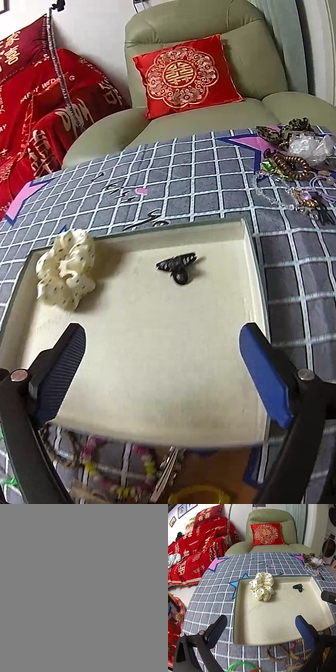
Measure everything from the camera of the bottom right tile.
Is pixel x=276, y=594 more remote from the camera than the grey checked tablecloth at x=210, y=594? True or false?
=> False.
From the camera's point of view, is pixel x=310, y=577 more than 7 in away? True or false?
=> True.
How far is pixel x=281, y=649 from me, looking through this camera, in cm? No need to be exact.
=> 14 cm.
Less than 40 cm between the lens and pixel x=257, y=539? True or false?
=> False.
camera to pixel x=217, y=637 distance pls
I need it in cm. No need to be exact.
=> 8 cm.
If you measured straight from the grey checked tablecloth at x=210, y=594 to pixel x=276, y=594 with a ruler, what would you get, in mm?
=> 252 mm.
